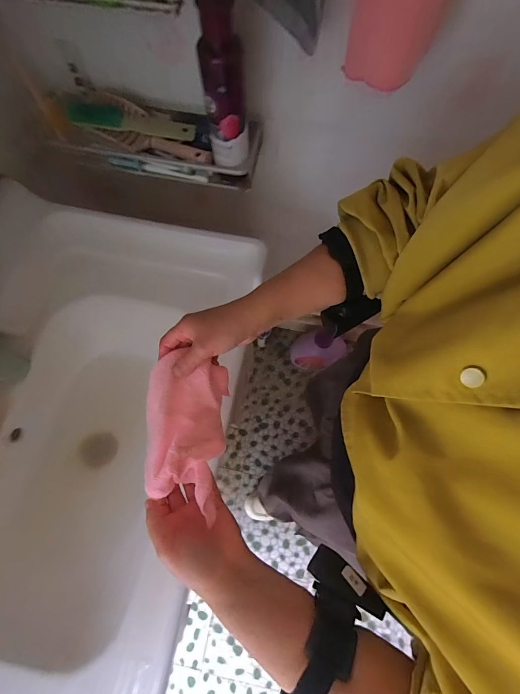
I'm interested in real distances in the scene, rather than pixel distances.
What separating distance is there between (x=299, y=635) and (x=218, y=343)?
258 millimetres

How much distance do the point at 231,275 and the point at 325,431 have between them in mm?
326

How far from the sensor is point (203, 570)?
0.28 metres

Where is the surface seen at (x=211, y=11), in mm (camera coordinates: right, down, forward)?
(-54, -379, 367)

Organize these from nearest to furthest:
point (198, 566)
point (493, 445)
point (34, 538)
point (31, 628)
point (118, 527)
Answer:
point (493, 445), point (198, 566), point (31, 628), point (34, 538), point (118, 527)

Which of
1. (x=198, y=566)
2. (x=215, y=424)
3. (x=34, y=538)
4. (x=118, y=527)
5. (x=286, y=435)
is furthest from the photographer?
(x=286, y=435)

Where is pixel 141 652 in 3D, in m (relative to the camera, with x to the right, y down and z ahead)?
(-0.174, 0.447, 0.475)

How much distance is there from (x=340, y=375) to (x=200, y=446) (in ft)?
0.68

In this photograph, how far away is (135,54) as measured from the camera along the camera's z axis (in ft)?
1.74

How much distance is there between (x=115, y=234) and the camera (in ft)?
1.94

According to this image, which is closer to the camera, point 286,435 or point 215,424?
point 215,424

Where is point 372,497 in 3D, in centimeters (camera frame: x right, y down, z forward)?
(8.2, 11.0, 23.7)

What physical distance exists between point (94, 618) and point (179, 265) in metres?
0.58

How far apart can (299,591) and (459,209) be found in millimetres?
340

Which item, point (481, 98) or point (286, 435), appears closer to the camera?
point (481, 98)

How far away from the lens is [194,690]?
3.390 ft

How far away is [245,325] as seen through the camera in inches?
13.24

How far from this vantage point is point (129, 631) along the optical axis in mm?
496

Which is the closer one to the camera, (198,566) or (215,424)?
(198,566)

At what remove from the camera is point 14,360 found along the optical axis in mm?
555

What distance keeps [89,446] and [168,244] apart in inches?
16.08

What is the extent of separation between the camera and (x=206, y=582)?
0.915 feet

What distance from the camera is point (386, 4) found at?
0.39 meters
